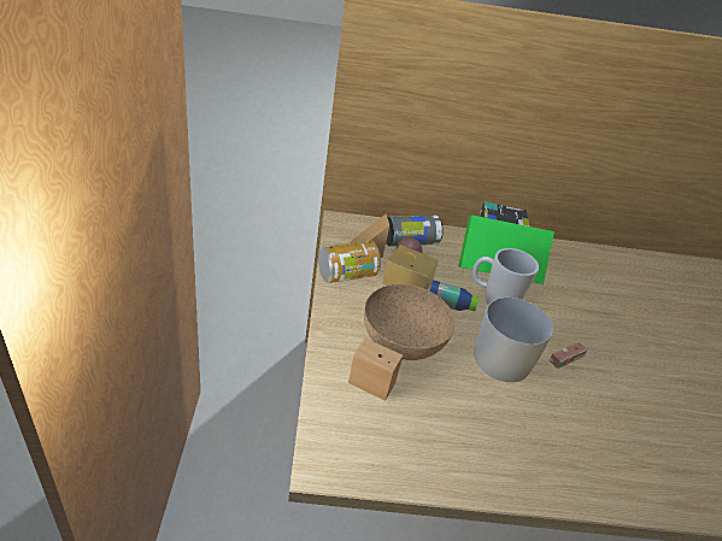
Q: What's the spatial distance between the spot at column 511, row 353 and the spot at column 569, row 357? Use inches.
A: 6
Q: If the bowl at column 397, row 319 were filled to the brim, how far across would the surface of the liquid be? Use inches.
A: 6
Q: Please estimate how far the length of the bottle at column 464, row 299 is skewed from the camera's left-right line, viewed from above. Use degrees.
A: 15
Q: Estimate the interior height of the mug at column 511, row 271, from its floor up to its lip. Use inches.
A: 4
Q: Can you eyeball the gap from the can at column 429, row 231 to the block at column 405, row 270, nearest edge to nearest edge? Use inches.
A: 2
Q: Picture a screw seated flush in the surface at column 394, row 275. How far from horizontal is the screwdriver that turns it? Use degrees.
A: 0
